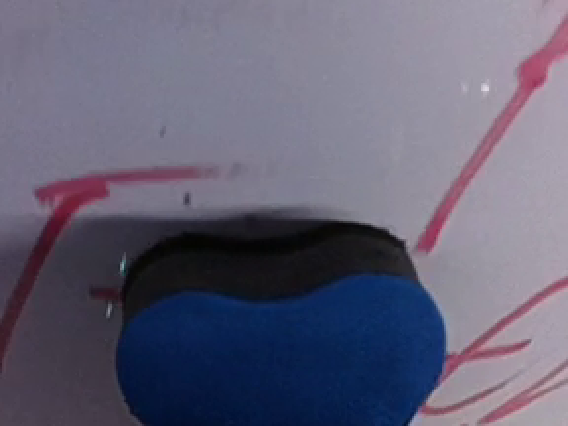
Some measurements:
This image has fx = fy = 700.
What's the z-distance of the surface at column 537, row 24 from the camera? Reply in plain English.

In this image, the depth of the surface at column 537, row 24 is roughly 73mm.

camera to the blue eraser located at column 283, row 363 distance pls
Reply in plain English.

The blue eraser located at column 283, row 363 sits 79mm from the camera.

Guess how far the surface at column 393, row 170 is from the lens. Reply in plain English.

From the lens, the surface at column 393, row 170 is about 84mm away.

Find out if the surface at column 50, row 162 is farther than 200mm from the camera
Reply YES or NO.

NO.

